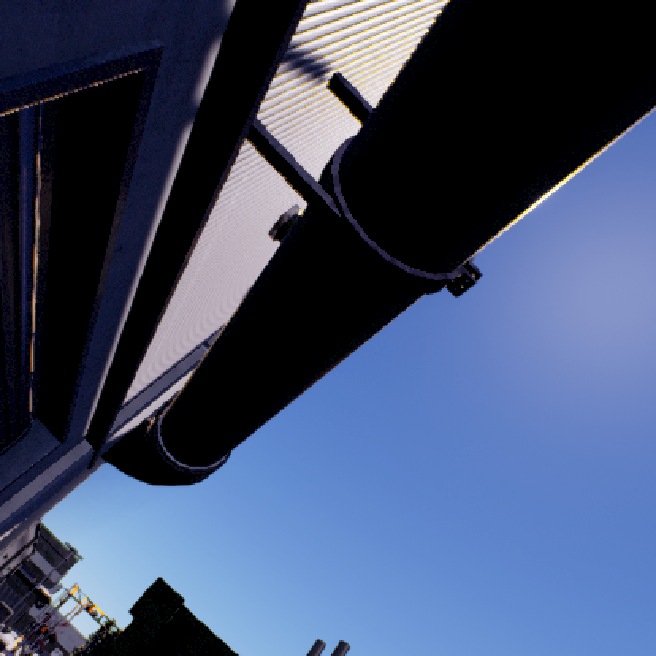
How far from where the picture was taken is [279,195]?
5122 mm

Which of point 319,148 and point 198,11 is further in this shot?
point 319,148

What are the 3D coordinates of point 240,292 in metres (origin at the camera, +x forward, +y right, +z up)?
(7.41, -1.32, 0.46)

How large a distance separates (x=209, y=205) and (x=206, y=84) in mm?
629

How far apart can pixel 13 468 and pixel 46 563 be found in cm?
6063

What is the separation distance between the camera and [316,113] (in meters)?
4.16

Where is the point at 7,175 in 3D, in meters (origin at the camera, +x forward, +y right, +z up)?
(2.30, -1.48, 0.69)

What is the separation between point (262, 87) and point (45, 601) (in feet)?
212

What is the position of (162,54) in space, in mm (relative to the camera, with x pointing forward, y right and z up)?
(2122, -674, 1062)

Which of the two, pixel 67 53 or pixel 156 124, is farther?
pixel 156 124

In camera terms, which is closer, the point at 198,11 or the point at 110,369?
the point at 198,11

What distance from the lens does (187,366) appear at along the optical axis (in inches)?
318

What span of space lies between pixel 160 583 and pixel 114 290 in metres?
2.08

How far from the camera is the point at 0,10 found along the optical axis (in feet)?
4.65

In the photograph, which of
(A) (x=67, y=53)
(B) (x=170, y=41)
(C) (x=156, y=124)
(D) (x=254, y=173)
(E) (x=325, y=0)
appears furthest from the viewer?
(D) (x=254, y=173)

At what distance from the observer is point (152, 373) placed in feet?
22.7

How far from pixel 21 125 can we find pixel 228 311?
19.0 ft

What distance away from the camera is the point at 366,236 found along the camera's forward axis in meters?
3.10

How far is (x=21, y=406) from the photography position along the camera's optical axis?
4.64 m

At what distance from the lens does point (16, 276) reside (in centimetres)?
295

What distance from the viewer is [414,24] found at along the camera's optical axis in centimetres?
446

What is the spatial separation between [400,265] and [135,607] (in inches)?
92.3

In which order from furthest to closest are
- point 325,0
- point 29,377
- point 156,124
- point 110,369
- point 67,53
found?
1. point 110,369
2. point 29,377
3. point 325,0
4. point 156,124
5. point 67,53
